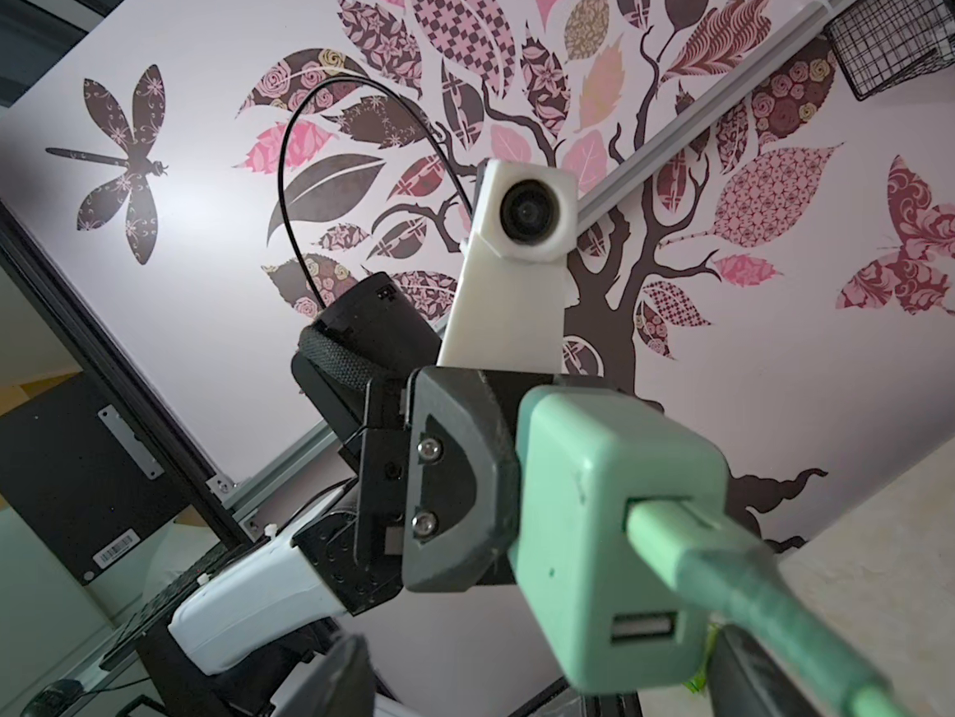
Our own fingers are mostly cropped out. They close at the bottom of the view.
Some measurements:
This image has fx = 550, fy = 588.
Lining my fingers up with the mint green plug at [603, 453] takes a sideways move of 1 centimeter to the right.
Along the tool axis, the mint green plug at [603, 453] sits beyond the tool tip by 1 centimeter.
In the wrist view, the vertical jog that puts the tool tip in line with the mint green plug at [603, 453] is 3 centimeters up.
